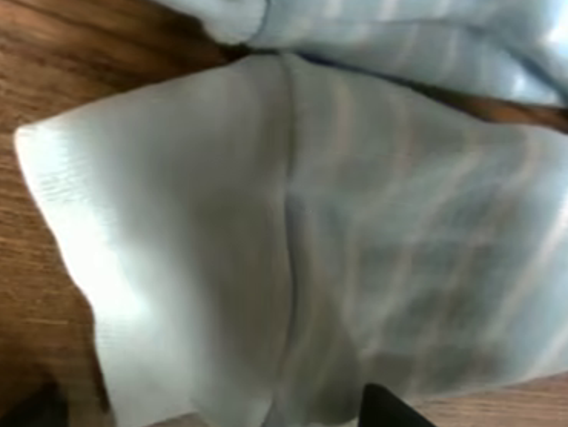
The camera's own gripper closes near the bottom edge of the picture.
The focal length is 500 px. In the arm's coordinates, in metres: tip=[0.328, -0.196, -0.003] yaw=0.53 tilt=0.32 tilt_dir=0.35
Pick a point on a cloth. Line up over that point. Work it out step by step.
Cloth: pixel (329, 238)
Going straight down, the gripper lands at: (206, 397)
Error right in the picture ≈ 0.024 m
Error up in the picture ≈ 0.031 m
Picture right, in the arm's axes = (cos(yaw), sin(yaw)) = (cos(0.53), sin(0.53)) = (0.863, 0.506)
Picture up, in the arm's axes = (-sin(yaw), cos(yaw)) = (-0.506, 0.863)
Move = error right × picture right + error up × picture up = 0.024 × (0.863, 0.506) + 0.031 × (-0.506, 0.863) = (0.005, 0.039) m
Target = tip + move = (0.328, -0.196) + (0.005, 0.039) = (0.333, -0.157) m
Length of the move = √(0.005² + 0.039²) = 0.039 m
Lined up before moving (within 0.02 m)? 0.039 ≥ 0.02, so no
